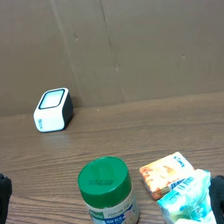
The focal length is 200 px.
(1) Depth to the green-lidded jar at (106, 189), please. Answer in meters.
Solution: 0.231 meters
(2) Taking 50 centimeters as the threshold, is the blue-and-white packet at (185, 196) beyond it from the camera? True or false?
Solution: false
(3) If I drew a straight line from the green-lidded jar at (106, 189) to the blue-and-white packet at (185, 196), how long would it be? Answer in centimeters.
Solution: 9.5 centimeters
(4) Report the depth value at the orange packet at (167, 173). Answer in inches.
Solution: 12.0 inches
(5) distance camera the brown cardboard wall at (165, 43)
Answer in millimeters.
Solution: 544 millimeters
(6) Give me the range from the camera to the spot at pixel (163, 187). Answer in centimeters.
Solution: 28.9 centimeters
